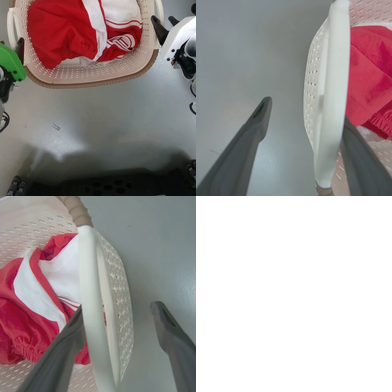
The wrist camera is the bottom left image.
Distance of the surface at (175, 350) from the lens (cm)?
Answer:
Its depth is about 7.2 centimeters.
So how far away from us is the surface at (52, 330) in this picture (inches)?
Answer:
Its depth is about 8.7 inches.
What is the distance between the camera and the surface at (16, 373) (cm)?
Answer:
Looks like 24.8 centimeters.
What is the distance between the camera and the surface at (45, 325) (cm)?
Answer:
The depth is 22.5 centimeters.
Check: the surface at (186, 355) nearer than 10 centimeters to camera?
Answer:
Yes.
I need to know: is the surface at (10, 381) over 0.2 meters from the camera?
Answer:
Yes.
